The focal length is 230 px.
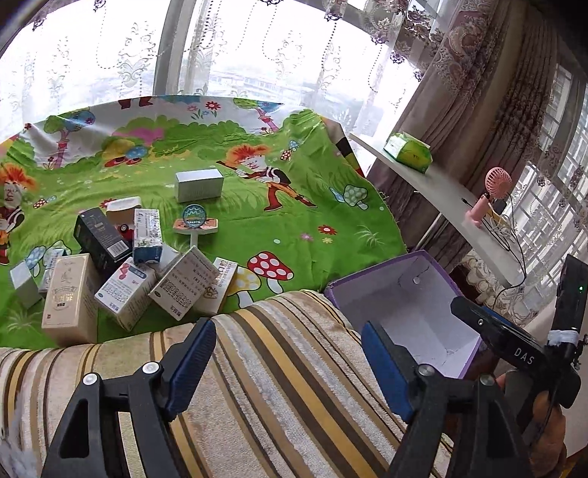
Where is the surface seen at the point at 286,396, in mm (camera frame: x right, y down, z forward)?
(-4, 101, 126)

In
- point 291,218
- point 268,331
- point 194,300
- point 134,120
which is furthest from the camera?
point 134,120

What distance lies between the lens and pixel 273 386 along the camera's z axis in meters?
0.13

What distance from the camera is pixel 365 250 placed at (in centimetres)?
41.2

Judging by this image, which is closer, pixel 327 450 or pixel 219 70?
pixel 327 450

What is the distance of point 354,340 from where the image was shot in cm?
19.9

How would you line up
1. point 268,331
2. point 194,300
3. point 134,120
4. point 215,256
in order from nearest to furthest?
point 268,331 < point 194,300 < point 215,256 < point 134,120

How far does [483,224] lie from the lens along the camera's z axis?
56.2cm

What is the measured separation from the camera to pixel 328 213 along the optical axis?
0.47 metres

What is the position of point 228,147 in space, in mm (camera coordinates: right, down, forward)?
(-165, -236, 552)

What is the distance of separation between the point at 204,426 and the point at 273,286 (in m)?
0.21

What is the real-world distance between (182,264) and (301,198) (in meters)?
0.32

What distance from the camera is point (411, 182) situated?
1.868 feet

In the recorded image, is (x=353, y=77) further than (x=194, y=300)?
Yes

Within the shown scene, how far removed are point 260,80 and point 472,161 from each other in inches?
48.20

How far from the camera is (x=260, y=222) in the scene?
38.9cm

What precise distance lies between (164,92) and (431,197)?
80.5 cm

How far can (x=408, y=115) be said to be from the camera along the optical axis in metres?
0.83

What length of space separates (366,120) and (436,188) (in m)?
0.43

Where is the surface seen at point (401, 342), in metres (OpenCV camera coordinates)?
(0.221, 0.206, 0.406)

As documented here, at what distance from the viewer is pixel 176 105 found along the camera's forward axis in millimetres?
527

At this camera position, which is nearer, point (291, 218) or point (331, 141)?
point (291, 218)

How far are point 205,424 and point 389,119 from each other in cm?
111.6
